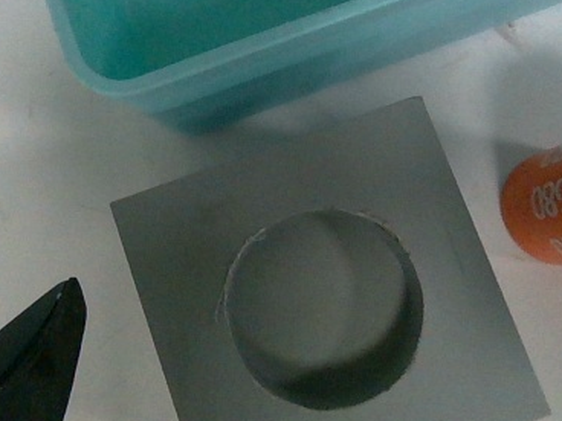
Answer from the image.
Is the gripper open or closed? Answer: It can't be told for certain, because only one dark finger-like tip is in view.
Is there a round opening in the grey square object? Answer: Yes, the grey square object has a round opening in it.
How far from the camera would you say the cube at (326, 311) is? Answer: 17 centimeters
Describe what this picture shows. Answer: A grey square block with a round recess sits on a pale surface, with part of a teal container above it, a rounded orange object with white markings at the right, and a dark gripper finger at the lower left.
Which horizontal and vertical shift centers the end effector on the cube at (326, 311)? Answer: Right: 1 centimeter, down: 5 centimeters
